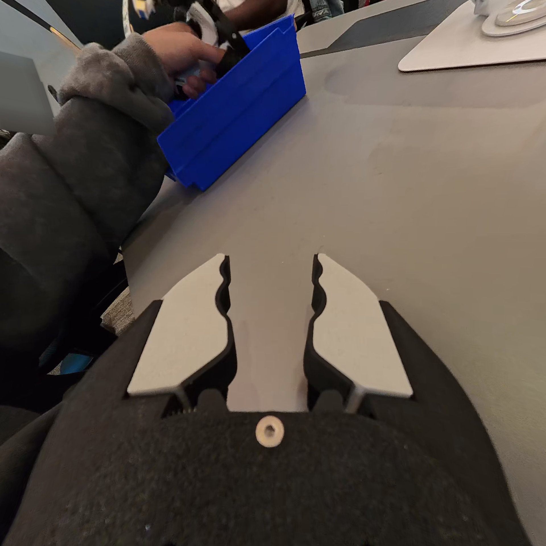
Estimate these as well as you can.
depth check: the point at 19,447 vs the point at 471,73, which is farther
point at 471,73

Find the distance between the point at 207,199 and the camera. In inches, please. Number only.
14.9

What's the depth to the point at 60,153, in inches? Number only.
11.8

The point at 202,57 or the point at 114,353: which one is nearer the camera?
point at 114,353

